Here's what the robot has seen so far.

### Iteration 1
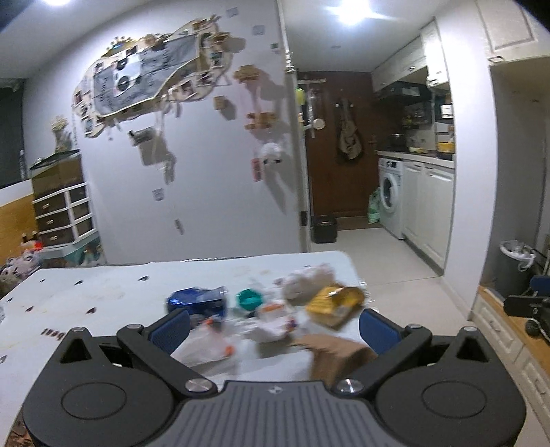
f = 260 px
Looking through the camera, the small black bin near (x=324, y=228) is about 259.5 cm away.

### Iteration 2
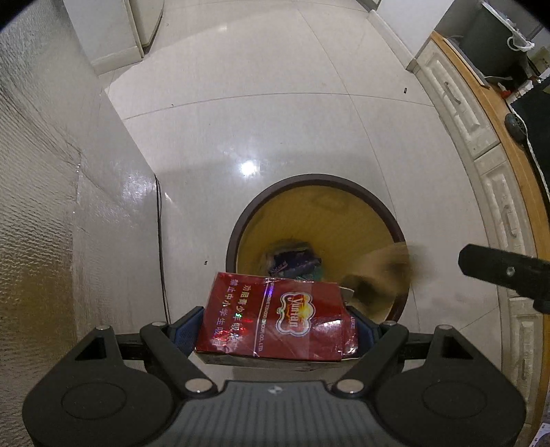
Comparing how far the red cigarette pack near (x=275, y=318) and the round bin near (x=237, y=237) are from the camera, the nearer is the red cigarette pack.
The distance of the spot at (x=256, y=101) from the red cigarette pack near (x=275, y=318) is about 69.6 cm.
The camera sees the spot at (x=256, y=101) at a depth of 64.5 cm.
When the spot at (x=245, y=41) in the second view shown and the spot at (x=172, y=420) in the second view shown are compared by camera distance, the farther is the spot at (x=245, y=41) in the second view shown.
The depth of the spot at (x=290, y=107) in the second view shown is 65.4 cm.
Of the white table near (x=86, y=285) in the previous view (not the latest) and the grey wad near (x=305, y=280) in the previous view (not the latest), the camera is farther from the white table.
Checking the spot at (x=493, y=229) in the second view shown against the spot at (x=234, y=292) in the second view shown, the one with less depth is the spot at (x=234, y=292) in the second view shown.
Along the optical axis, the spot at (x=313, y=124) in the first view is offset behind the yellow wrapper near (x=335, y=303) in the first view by 239.8 cm.
